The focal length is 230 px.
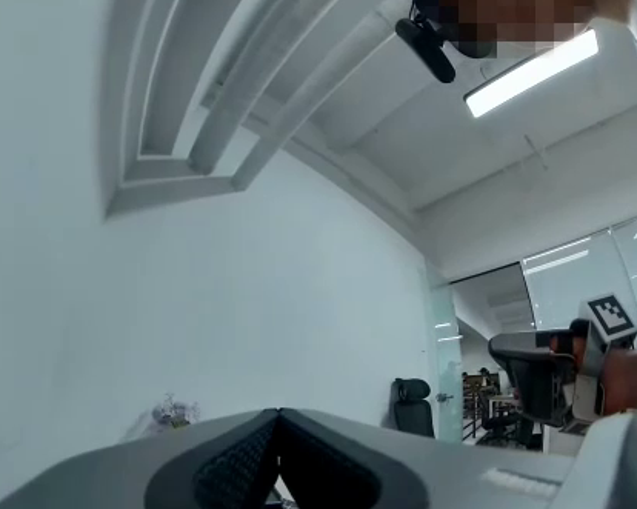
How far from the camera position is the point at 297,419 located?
85mm

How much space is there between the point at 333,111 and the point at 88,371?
2591 mm

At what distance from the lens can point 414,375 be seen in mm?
1647

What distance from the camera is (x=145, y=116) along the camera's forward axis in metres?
0.75

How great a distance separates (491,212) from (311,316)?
309.0 cm

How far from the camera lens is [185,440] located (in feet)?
0.19

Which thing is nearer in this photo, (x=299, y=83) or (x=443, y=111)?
(x=299, y=83)

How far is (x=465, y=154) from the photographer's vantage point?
106.49 inches

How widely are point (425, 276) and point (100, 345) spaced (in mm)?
2724

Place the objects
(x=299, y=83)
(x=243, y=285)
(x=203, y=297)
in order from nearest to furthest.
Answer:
(x=203, y=297) < (x=243, y=285) < (x=299, y=83)

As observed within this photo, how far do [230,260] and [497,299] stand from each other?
562.9 cm

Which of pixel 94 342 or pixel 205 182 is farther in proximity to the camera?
pixel 205 182

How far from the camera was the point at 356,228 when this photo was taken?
1791 millimetres

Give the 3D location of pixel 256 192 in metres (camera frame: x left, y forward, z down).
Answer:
(0.327, 1.225, -0.339)

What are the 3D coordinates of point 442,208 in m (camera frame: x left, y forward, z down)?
(-1.869, 3.433, -0.734)

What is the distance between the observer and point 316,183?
1.67 m

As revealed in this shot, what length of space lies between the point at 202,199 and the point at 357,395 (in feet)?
4.29

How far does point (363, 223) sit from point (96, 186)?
1.72 metres

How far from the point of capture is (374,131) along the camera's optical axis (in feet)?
8.30

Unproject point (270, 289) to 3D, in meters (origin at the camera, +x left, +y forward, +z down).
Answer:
(0.221, 1.037, 0.160)

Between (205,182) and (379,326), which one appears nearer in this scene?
(205,182)

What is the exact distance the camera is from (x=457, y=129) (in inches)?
95.38

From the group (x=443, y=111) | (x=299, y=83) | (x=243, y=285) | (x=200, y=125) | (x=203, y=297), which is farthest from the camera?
(x=443, y=111)
